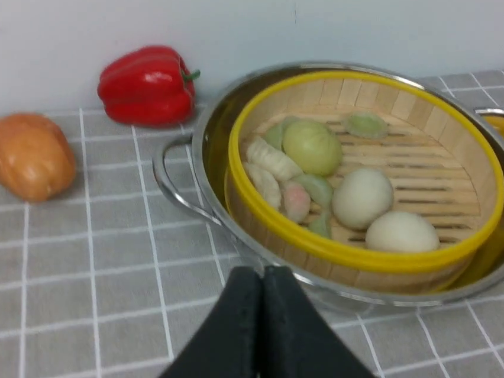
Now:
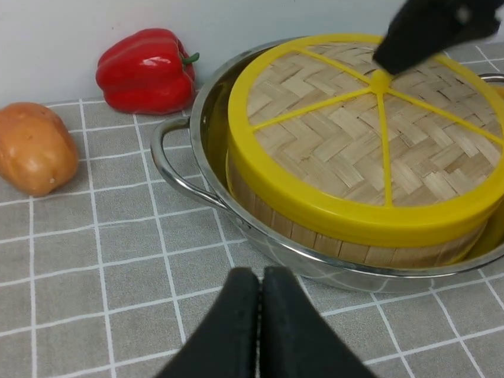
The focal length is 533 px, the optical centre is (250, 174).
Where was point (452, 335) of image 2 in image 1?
[432, 356]
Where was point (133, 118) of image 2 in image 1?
[132, 130]
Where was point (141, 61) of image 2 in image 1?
[143, 77]
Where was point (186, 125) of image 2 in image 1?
[187, 142]
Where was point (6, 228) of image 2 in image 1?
[1, 233]
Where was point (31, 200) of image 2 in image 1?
[27, 206]
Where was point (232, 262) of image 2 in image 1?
[222, 277]
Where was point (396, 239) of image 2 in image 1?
[384, 263]
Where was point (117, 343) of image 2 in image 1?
[104, 350]
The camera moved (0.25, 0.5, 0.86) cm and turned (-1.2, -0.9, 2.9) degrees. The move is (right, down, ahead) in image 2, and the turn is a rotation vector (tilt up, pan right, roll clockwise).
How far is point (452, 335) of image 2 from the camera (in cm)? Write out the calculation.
In image 1: (432, 356)
Lens distortion: small
With the camera's turn undone = (432, 356) rotated by (1.2, 0.9, -2.9) degrees = (449, 335)
Parallax in x = 449 − 452 = -3 px, too small to triangulate
Depth ≈ 36.1 cm
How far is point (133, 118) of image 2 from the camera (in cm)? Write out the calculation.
In image 1: (132, 130)
Lens distortion: small
With the camera's turn undone = (132, 130) rotated by (1.2, 0.9, -2.9) degrees = (138, 125)
Parallax in y = 125 − 118 = 7 px, too small to triangulate
Depth ≈ 50.6 cm
